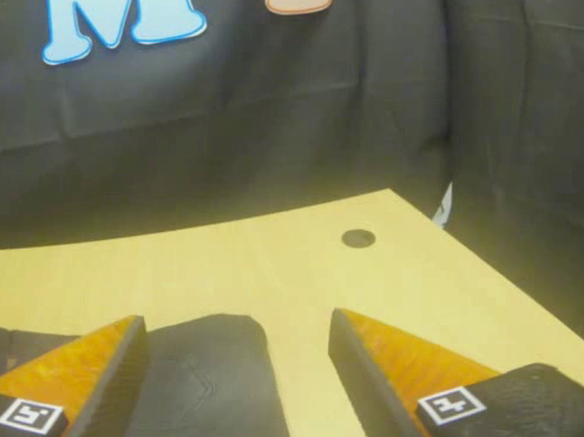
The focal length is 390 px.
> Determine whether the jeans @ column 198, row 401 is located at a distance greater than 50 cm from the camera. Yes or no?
No.
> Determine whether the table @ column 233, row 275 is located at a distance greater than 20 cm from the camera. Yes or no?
Yes.
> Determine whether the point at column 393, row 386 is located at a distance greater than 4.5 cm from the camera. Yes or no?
Yes.
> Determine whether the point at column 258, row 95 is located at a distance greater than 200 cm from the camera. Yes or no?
No.
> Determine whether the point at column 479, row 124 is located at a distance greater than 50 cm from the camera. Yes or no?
Yes.
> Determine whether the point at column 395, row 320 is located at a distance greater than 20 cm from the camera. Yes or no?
Yes.
